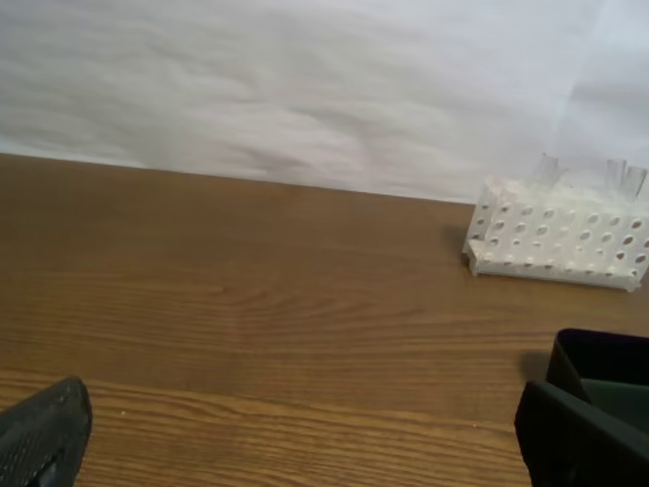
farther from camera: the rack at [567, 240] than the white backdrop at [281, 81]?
no
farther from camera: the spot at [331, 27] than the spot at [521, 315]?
yes
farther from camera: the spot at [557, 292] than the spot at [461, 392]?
yes
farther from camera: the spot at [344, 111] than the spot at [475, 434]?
yes
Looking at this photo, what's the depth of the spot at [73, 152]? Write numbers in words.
sixty-three centimetres
